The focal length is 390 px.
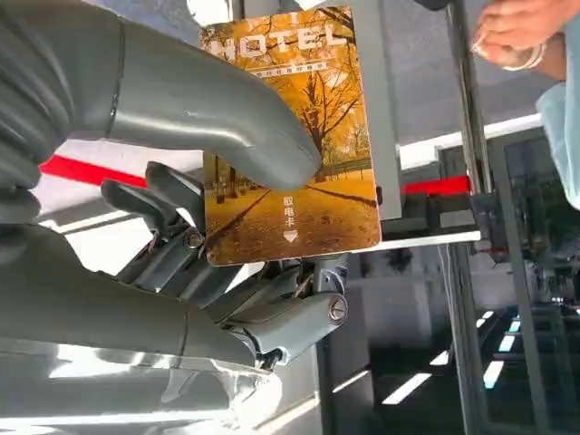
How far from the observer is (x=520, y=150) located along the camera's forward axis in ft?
10.64

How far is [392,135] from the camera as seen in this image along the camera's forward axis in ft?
3.12

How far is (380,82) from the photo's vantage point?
100.0 cm

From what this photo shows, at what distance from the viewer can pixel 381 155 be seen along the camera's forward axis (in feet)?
3.09
